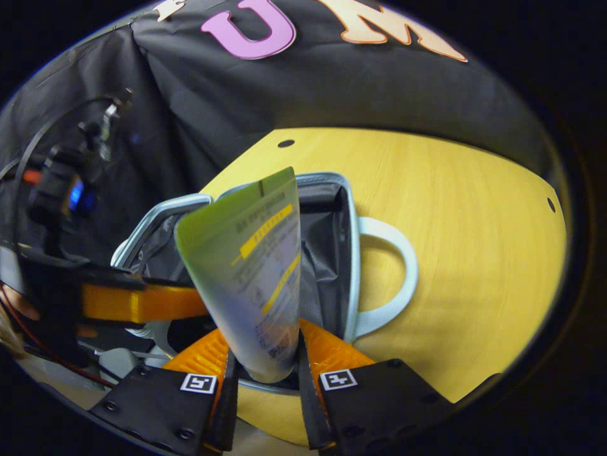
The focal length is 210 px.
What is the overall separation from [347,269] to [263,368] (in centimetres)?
16.5

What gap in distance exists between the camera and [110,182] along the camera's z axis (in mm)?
473

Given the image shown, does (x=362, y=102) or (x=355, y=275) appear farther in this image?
(x=362, y=102)

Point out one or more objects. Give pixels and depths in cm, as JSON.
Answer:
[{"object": "case", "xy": [348, 266], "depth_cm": 22.9}]

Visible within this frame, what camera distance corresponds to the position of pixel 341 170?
42.1 centimetres

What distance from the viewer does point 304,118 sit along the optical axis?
54.6cm

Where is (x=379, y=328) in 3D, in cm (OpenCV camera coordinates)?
(9.8, 13.2, 20.5)

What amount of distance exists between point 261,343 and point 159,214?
449 mm

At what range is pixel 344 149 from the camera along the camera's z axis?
1.548 feet

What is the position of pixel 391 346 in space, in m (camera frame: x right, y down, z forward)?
(0.114, 0.155, 0.188)

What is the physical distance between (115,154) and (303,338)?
866mm

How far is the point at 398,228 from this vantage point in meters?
0.298

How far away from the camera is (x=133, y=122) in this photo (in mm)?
452

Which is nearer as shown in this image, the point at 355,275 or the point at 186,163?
the point at 355,275

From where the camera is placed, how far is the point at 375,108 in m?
0.435

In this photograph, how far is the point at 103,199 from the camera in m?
0.463

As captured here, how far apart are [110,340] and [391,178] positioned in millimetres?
1408

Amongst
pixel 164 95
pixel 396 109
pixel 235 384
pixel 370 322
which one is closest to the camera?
pixel 235 384
